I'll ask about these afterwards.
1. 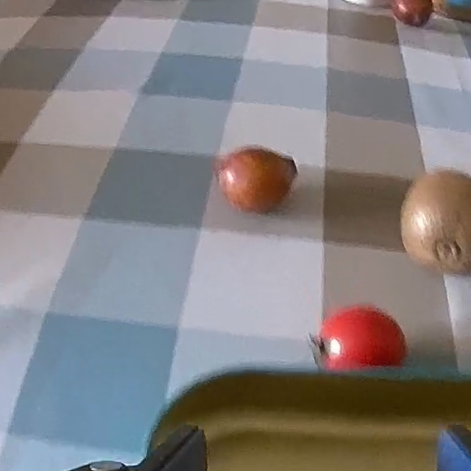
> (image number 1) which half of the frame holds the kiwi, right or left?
right
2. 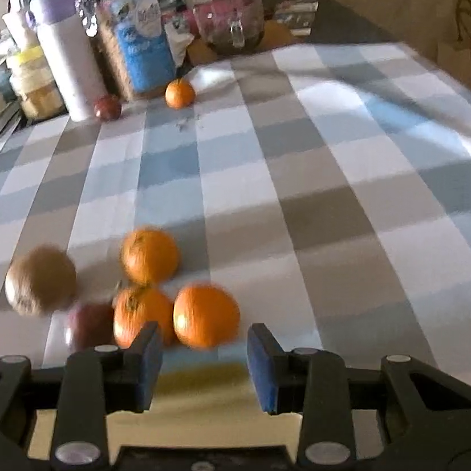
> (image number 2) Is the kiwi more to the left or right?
left
